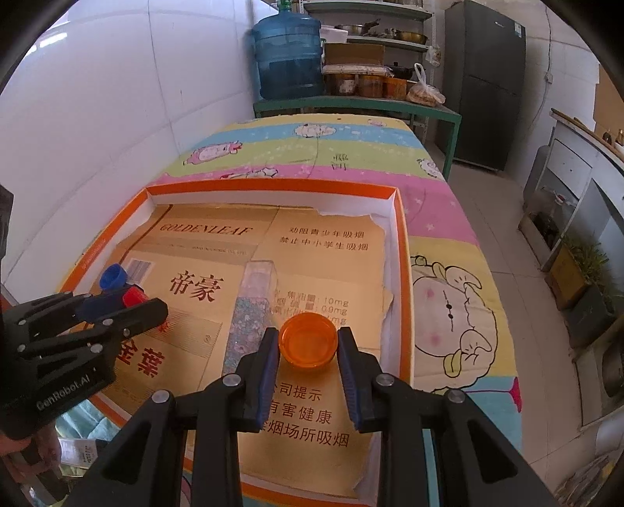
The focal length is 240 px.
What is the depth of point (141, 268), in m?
0.187
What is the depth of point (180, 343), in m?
0.142
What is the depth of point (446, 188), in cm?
26.3
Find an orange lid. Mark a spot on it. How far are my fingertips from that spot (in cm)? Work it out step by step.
Where the fingertips would meet: pixel (311, 338), depth ≈ 12.9 cm
Orange lid: pixel (309, 345), depth ≈ 11.9 cm
Ahead = object depth − fingertip depth = 11.9 − 12.9 = -1.0 cm
Right of the fingertips ≈ -0.1 cm
Down from the fingertips ≈ 0.1 cm
Straight-line distance = √(ahead² + right² + down²) = √((-1.0)² + (-0.1)² + 0.1²) = 1.0 cm
